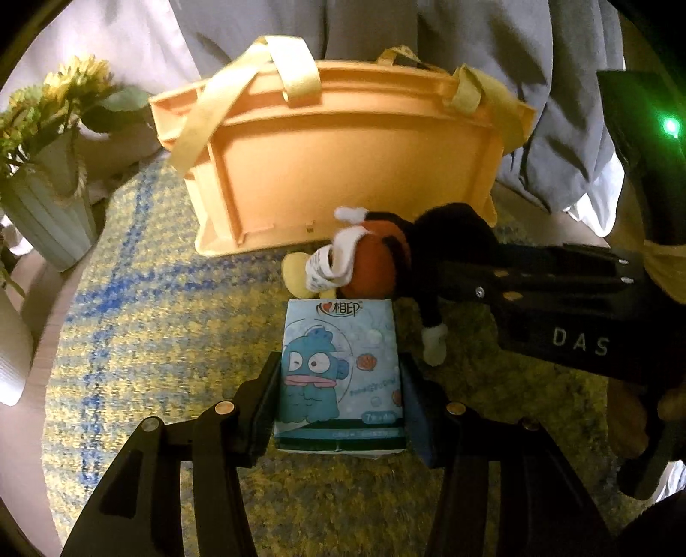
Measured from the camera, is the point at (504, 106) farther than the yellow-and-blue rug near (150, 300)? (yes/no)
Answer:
no
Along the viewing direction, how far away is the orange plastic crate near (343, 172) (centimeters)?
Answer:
17.4 centimeters
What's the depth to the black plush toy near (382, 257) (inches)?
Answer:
4.9 inches
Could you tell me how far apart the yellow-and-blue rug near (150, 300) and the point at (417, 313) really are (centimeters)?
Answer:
20.6 centimeters
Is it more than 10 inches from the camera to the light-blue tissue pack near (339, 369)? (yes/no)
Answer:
no
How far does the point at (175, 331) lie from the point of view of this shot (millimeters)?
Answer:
158 millimeters
